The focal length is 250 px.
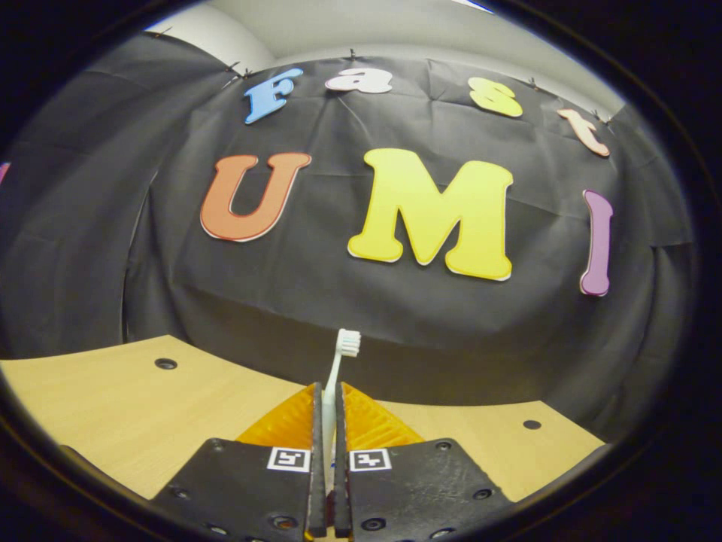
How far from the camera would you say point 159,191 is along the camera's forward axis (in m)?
0.563

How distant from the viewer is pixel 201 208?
0.591 m

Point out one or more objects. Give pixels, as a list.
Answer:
- smooth plastic toothbrush [337, 369]

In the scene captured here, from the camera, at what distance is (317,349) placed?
0.504 metres

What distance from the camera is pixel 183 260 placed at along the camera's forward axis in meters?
0.560

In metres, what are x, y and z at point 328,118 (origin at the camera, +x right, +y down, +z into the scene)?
(-0.085, -0.540, 0.605)

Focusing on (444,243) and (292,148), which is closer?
(444,243)

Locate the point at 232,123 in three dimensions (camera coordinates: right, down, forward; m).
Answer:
(-0.460, -0.643, 0.650)

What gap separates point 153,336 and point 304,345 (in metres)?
0.550

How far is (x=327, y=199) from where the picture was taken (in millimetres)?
559

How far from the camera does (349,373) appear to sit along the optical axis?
1.621 feet

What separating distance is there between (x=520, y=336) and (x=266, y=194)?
74.4 cm

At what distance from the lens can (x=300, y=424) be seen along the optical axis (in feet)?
0.286

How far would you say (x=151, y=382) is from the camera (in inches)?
11.51

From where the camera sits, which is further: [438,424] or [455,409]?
[455,409]

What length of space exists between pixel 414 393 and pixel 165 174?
3.556 ft

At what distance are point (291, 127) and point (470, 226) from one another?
0.623 metres

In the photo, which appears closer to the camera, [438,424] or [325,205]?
[438,424]
